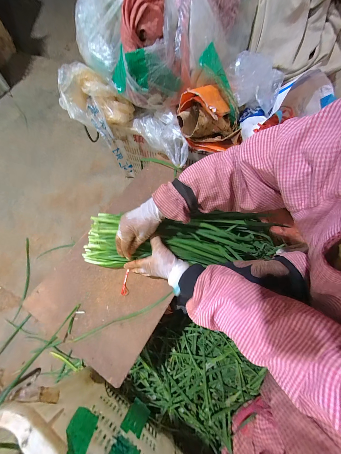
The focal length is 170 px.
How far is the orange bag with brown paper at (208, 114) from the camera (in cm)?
45.6
